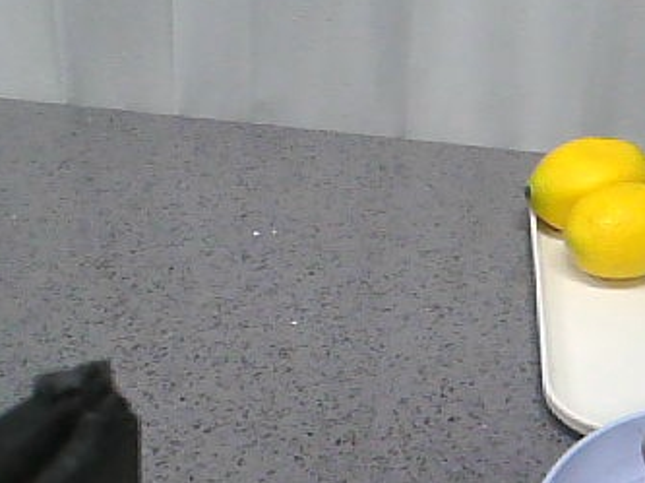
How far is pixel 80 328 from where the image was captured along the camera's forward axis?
0.515 m

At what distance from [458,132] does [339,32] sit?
124 millimetres

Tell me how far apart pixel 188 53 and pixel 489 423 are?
16.50 inches

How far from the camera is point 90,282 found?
1.824ft

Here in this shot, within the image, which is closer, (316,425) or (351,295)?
(316,425)

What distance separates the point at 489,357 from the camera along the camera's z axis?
49.9 centimetres

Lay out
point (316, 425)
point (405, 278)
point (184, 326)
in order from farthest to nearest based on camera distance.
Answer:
1. point (405, 278)
2. point (184, 326)
3. point (316, 425)

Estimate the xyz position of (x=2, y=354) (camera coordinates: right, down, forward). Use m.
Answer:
(-0.156, 0.055, 0.495)

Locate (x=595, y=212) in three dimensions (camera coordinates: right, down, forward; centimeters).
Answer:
(16.3, -1.7, 55.3)

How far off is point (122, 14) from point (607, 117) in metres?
0.383

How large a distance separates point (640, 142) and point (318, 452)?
440 millimetres

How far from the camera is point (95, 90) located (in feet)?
2.551

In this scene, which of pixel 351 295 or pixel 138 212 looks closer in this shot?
pixel 351 295

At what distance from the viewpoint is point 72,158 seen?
0.701 meters

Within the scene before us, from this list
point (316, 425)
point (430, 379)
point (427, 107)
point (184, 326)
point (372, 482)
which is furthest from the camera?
point (427, 107)

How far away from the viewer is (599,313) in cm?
53.9

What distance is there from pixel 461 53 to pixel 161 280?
12.11 inches

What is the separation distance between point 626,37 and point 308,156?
0.259 meters

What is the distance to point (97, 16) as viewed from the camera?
745 millimetres

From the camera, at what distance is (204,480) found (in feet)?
1.370

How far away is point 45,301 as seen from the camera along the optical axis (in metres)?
0.539

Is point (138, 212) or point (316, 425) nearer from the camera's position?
point (316, 425)

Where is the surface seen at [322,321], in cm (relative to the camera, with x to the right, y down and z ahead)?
(0.0, 4.4, 52.8)
